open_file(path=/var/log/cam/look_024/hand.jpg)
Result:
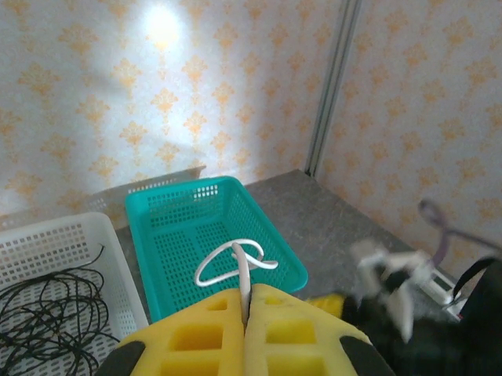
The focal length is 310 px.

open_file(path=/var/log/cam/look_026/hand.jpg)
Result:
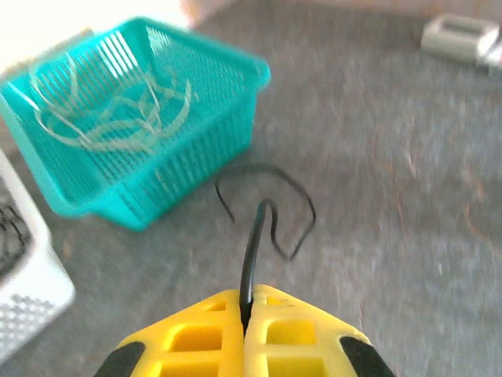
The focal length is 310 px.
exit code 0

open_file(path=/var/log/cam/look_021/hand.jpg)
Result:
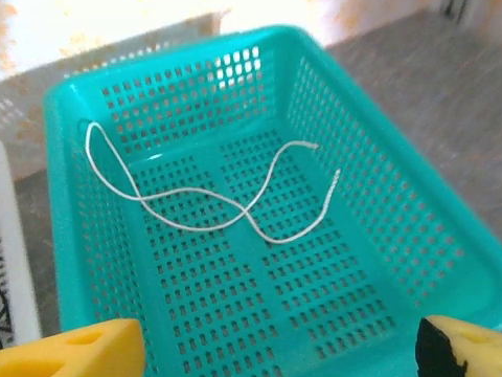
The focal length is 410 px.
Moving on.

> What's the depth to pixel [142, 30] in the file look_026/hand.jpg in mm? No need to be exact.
519mm.
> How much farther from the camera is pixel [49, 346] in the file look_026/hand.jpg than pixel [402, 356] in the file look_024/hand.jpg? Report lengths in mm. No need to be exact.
64mm.
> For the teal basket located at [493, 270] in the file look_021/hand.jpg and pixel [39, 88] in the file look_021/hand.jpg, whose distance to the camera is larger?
Pixel [39, 88] in the file look_021/hand.jpg.
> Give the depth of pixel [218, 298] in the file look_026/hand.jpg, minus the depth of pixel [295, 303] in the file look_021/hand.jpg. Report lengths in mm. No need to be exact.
-262mm.
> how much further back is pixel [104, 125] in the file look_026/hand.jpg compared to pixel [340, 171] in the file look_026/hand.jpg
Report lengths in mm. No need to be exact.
145mm.
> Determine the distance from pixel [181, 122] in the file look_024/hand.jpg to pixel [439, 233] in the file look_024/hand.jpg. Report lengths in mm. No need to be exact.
678mm.
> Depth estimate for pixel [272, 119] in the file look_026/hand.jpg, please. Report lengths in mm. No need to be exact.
444mm.
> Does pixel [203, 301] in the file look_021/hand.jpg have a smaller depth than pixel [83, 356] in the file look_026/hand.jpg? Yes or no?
No.
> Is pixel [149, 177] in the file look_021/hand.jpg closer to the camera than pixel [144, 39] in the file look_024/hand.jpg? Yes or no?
Yes.
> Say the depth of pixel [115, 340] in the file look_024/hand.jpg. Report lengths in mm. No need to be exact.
503mm.
